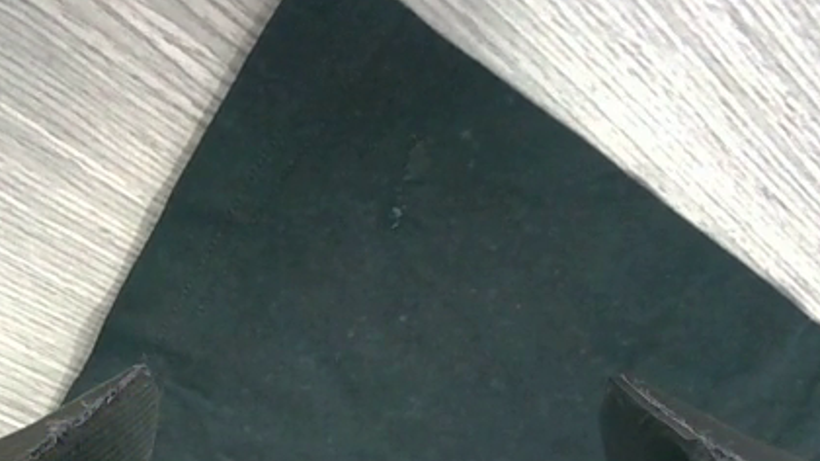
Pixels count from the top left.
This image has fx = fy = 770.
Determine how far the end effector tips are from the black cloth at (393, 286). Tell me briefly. The gap between the jaw tips and the black cloth at (393, 286) is about 6.7 centimeters.
